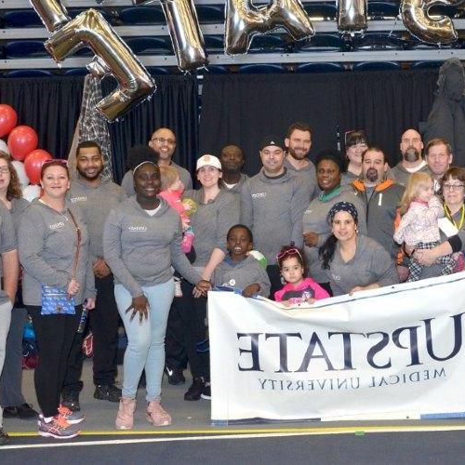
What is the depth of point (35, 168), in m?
7.578
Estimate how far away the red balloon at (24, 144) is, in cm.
774.6
